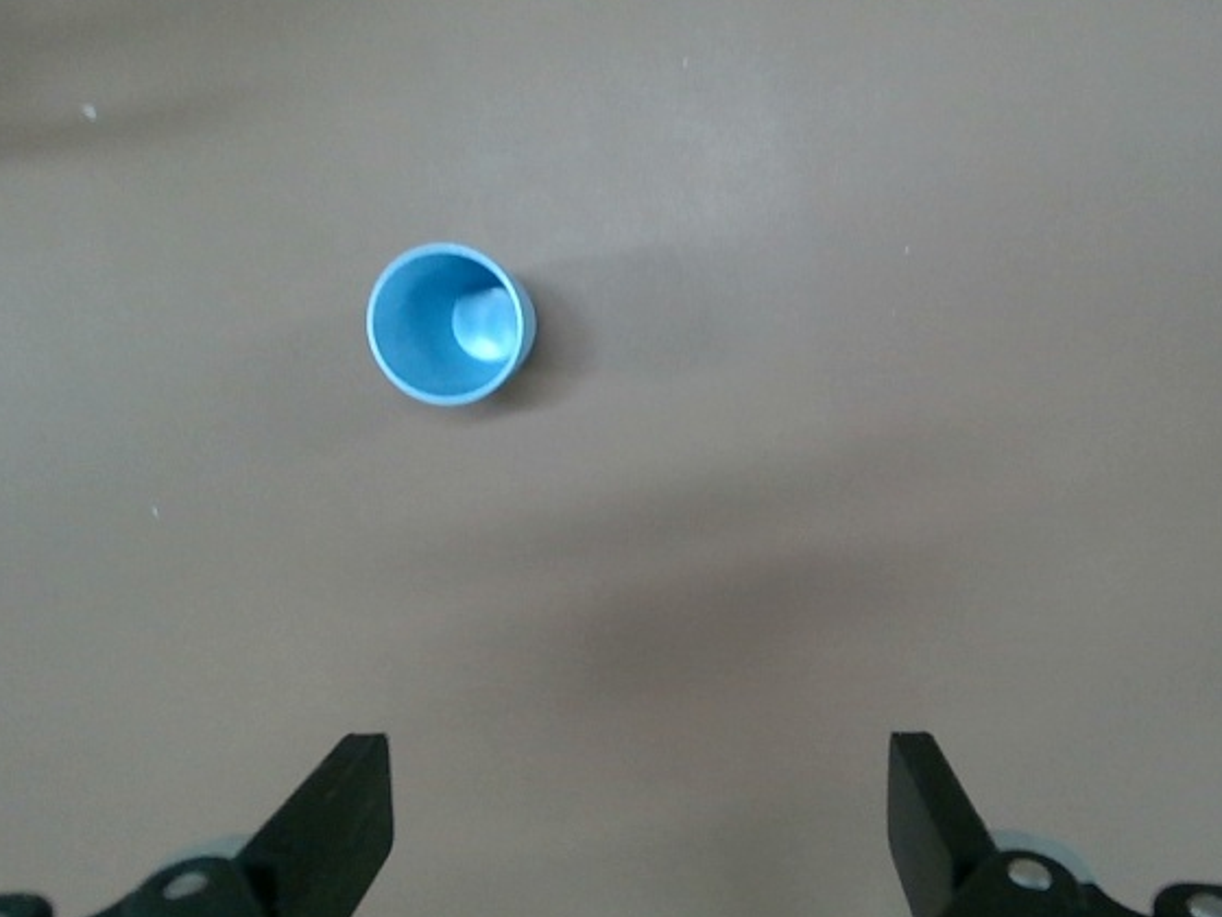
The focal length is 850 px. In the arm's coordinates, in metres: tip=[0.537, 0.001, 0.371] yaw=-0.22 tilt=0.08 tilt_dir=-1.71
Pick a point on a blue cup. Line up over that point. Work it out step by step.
Blue cup: at (450, 313)
Where the gripper would land: (676, 430)
Error right in the image ≈ -0.138 m
Error up in the image ≈ 0.078 m
Image right, in the arm's axes = (cos(yaw), sin(yaw)) = (cos(-0.22), sin(-0.22)) = (0.976, -0.218)
Image up, in the arm's axes = (-sin(yaw), cos(yaw)) = (0.218, 0.976)
Move = error right · image right + error up · image up = -0.138 · (0.976, -0.218) + 0.078 · (0.218, 0.976) = (-0.118, 0.106) m
Goal = tip + move = (0.537, 0.001) + (-0.118, 0.106) = (0.419, 0.107) m
Length of the move = √((-0.118)² + 0.106²) = 0.159 m
Lined up before the move (within 0.02 m)? 0.159 ≥ 0.02, so no
